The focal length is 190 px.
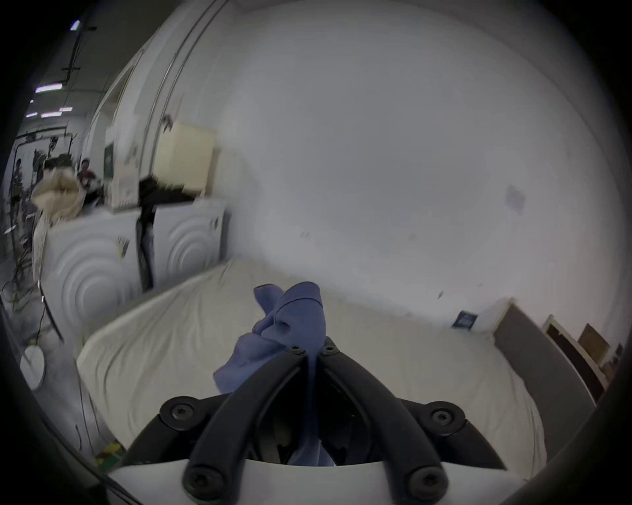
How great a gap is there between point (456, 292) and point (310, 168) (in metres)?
1.256

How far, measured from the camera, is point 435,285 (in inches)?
40.83

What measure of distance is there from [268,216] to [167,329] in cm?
94.7

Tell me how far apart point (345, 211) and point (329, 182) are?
0.208m

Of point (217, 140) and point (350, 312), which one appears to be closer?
point (350, 312)

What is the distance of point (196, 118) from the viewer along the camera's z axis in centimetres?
124.5

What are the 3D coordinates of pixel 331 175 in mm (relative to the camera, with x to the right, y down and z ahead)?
(91, -478, 1076)

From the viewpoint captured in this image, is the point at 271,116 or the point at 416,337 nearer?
the point at 416,337

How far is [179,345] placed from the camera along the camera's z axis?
0.469 meters

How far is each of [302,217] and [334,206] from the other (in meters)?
0.219

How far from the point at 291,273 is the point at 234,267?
38.8 cm

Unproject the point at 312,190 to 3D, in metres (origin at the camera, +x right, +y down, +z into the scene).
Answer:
(-0.022, -0.397, 1.130)

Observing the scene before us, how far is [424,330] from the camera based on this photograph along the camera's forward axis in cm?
93.6

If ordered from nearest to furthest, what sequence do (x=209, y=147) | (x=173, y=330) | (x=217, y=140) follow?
(x=173, y=330) < (x=209, y=147) < (x=217, y=140)

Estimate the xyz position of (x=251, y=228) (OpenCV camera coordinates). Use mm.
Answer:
(-472, -180, 1316)

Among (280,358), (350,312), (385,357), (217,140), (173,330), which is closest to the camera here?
(280,358)

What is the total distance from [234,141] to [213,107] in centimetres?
53.4

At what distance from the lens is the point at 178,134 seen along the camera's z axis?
79.8 cm

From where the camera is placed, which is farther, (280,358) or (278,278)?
(278,278)

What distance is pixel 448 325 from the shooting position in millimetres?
1056

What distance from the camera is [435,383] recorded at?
54.8 centimetres

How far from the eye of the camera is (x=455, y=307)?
1.020 meters

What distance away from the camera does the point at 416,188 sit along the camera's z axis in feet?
3.121
